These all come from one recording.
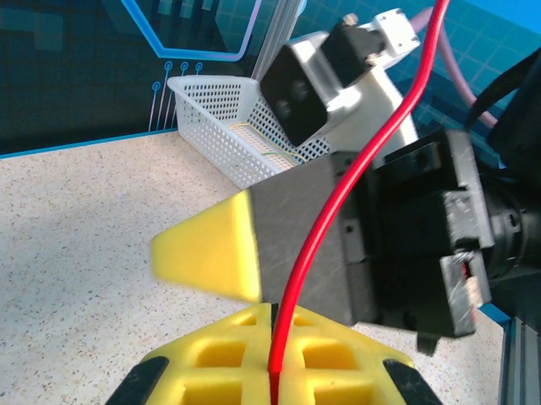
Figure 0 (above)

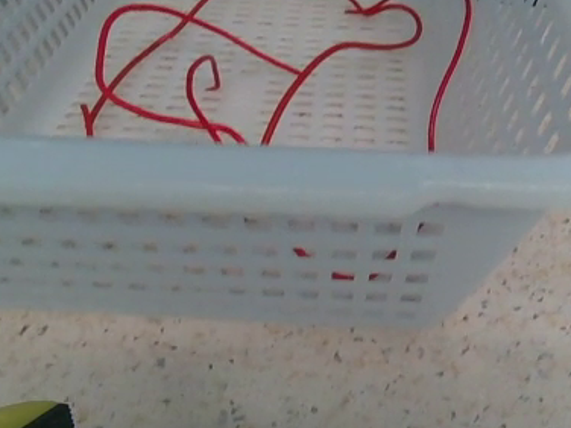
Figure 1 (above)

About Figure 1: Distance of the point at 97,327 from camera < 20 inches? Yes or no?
yes
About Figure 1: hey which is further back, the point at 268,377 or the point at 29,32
the point at 29,32
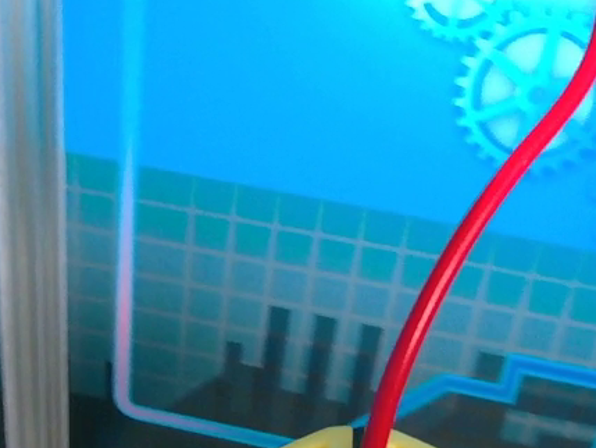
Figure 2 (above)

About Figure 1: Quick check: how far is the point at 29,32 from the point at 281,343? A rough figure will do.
around 8 inches
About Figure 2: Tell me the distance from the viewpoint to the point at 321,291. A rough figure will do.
around 19 inches
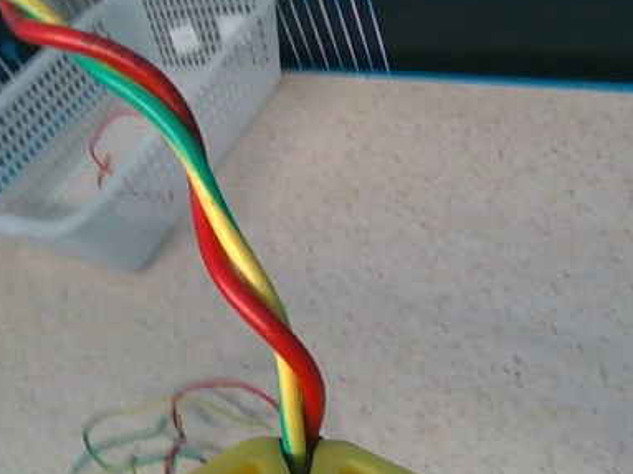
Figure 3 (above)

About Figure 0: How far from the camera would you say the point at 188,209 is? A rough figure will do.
around 20 inches
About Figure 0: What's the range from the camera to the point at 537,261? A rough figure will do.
around 6 inches
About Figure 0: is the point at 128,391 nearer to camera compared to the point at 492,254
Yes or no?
yes
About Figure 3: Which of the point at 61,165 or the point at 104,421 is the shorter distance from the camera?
the point at 104,421
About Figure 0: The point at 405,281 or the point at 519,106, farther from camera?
the point at 519,106
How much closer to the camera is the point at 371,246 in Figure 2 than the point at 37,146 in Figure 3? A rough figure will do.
8 inches
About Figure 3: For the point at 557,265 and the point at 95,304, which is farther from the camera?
the point at 95,304
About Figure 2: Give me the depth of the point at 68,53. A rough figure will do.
around 19 inches
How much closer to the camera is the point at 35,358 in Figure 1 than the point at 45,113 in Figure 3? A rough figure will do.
19 inches
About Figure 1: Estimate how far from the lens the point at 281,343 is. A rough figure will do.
around 8 inches
